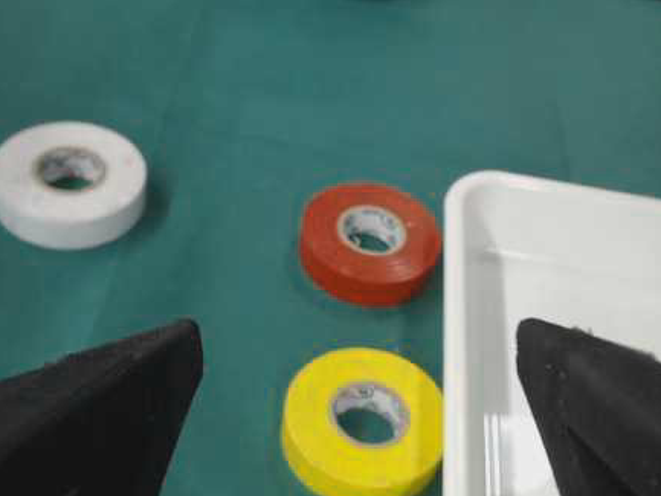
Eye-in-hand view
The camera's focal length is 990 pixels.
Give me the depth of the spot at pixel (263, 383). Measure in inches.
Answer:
Approximately 17.6in
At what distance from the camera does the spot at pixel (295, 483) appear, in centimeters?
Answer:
Approximately 41.4cm
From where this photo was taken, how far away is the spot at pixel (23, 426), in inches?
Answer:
Approximately 4.0in
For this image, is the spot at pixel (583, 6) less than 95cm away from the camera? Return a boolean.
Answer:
True
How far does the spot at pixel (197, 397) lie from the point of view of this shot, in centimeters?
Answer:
Approximately 43.7cm
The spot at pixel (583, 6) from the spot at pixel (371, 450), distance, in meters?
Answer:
Approximately 0.449m
